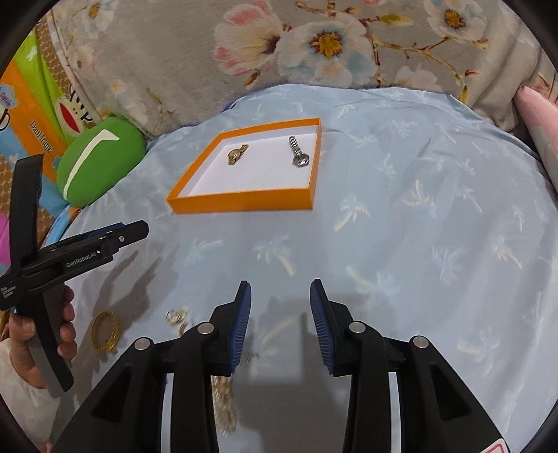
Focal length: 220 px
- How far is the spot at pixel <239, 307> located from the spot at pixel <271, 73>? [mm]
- 511 mm
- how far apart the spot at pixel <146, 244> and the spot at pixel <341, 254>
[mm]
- 260 mm
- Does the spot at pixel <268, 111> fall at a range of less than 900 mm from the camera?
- yes
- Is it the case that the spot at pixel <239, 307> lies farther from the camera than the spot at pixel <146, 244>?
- no
